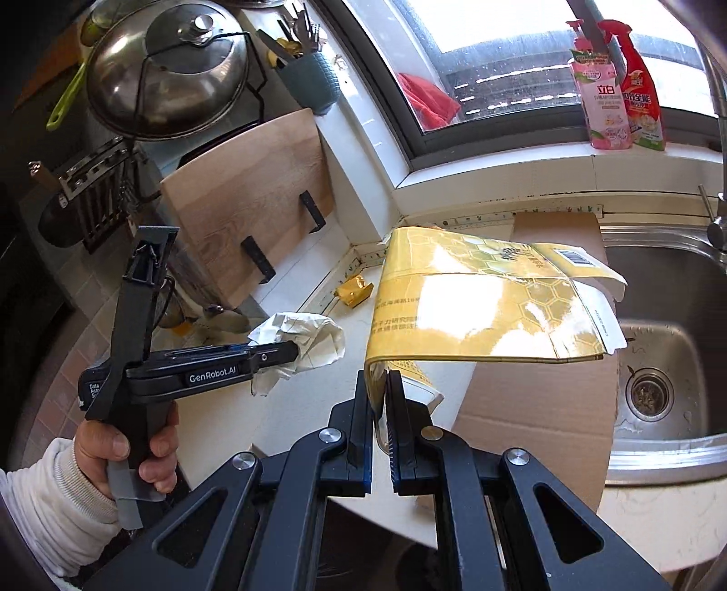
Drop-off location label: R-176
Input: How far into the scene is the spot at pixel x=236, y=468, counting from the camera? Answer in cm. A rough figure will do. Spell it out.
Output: Six centimetres.
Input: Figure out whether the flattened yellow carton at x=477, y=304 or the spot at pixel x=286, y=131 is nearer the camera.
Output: The flattened yellow carton at x=477, y=304.
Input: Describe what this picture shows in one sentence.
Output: In a kitchen, a black gripper holds a flattened yellow package over a white counter beside a sink, while a hand on the left holds another gripper with a crumpled white piece of material.
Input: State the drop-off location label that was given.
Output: The drop-off location label is R-176.
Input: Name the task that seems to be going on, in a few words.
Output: Clearing packaging off a kitchen counter.
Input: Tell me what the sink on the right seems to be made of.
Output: The sink seems to be made of stainless steel.
